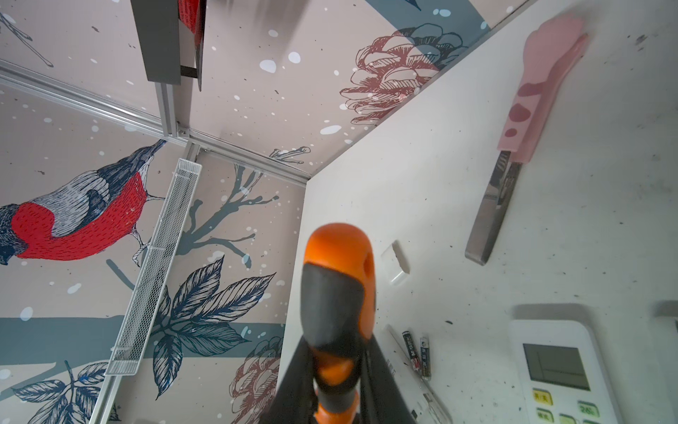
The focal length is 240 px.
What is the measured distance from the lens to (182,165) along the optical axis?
61.0 centimetres

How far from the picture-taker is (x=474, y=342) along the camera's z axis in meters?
0.252

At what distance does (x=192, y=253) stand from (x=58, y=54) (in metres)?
0.487

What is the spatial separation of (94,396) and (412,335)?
2.304ft

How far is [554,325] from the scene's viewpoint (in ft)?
0.620

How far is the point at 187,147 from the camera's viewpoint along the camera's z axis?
68.0 cm

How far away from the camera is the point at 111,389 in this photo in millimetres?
513

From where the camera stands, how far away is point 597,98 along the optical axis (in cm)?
21.3

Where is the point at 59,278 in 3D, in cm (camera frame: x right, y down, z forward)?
(-61.9, 14.5, 52.7)

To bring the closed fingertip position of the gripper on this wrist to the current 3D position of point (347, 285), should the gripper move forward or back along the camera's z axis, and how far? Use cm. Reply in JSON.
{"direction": "back", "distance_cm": 2.7}

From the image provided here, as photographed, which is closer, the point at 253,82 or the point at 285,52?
the point at 285,52

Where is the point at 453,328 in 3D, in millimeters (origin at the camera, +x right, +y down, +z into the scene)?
(133, 129, 274)

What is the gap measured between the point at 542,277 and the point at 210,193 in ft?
2.505

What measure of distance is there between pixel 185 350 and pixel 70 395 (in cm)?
20.7

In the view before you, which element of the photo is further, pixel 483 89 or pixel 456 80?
pixel 456 80

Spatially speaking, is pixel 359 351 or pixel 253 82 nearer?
pixel 359 351

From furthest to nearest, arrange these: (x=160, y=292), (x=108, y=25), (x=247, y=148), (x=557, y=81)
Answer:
(x=247, y=148) > (x=160, y=292) > (x=108, y=25) > (x=557, y=81)

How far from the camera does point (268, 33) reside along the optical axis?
0.415 m

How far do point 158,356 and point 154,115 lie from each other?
1.912ft

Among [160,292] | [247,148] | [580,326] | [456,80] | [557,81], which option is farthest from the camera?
[247,148]

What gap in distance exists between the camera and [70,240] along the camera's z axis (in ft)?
1.793

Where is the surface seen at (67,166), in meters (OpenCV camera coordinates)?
(-0.646, -0.094, 0.566)

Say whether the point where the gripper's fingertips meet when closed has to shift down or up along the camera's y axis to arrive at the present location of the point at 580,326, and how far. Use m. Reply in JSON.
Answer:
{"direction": "down", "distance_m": 0.032}

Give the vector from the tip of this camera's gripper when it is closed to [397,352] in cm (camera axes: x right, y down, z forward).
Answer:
(7.9, 12.9, 22.2)

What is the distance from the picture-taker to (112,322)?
556 millimetres

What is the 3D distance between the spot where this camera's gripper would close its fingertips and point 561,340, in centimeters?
20.1

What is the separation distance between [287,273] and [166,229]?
35.7 cm
